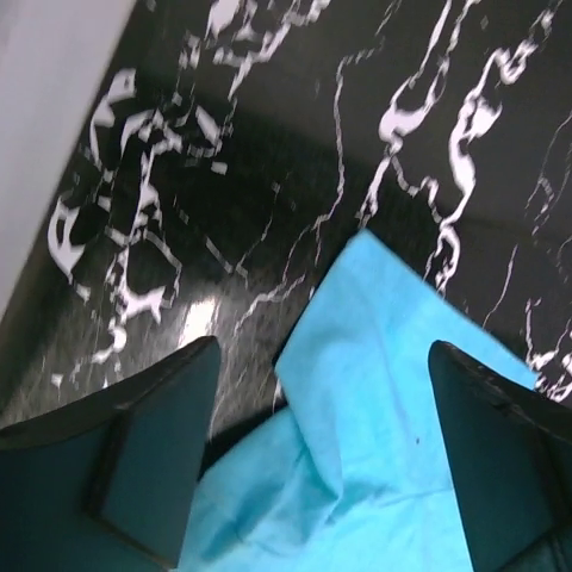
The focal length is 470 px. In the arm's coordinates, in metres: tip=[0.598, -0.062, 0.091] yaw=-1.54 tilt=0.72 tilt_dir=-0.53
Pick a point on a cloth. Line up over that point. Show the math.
Cloth: at (337, 485)
Where the gripper would land: (260, 293)
Error right in the image: about 0.031 m
Error up in the image: about -0.100 m
Image right, in the arm's axes = (cos(yaw), sin(yaw)) = (cos(-1.54), sin(-1.54)) = (0.031, -1.000)
Image up, in the arm's axes = (-sin(yaw), cos(yaw)) = (1.000, 0.031)
Move = error right * image right + error up * image up = 0.031 * (0.031, -1.000) + (-0.100) * (1.000, 0.031) = (-0.099, -0.034) m
Goal = tip + move = (0.598, -0.062) + (-0.099, -0.034) = (0.499, -0.096) m
Length of the move = sqrt((-0.099)^2 + (-0.034)^2) = 0.105 m
Lined up before the move (within 0.02 m)? 0.105 >= 0.02, so no
